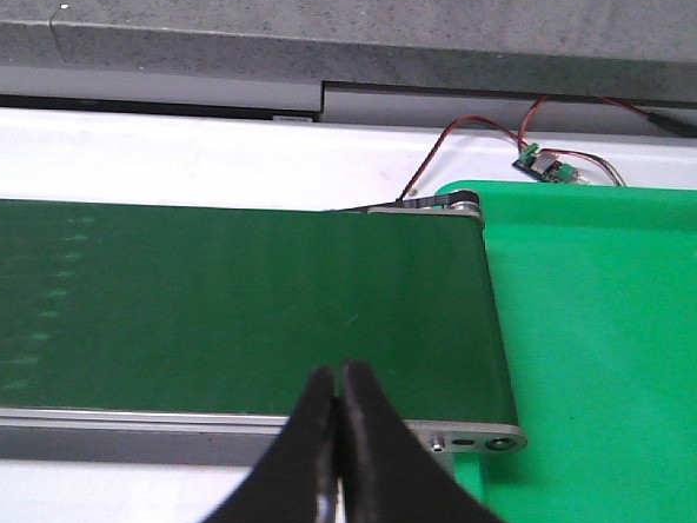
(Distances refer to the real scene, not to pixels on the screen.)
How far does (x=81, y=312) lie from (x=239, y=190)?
0.198 m

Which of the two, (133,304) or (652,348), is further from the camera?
(652,348)

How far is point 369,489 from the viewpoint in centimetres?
7.3

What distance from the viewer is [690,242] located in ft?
1.595

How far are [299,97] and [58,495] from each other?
0.384 meters

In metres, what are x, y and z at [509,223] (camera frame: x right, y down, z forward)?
(0.133, -0.032, 0.484)

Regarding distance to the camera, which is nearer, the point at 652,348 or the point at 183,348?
the point at 183,348

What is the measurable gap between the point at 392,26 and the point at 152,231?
28.2 centimetres

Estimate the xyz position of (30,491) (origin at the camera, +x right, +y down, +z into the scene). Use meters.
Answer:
(-0.181, 0.131, 0.331)

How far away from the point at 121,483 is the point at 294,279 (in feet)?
0.506

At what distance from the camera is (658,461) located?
36.4 centimetres

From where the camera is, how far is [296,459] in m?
0.078

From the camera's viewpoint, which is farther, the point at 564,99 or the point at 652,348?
the point at 564,99

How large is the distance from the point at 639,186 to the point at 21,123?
0.567 metres

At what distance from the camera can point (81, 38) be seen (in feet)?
1.584

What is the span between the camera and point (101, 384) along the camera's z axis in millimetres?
305

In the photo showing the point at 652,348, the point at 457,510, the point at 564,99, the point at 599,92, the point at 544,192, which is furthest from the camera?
the point at 564,99

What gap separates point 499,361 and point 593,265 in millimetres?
181

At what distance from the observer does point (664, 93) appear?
517mm

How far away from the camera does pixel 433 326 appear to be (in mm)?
340

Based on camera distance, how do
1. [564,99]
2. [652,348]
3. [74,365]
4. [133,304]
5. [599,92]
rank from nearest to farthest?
[74,365], [133,304], [652,348], [599,92], [564,99]

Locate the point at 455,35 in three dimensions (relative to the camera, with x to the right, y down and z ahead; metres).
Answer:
(0.092, -0.195, 0.502)

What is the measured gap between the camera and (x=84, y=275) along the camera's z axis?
0.348 metres
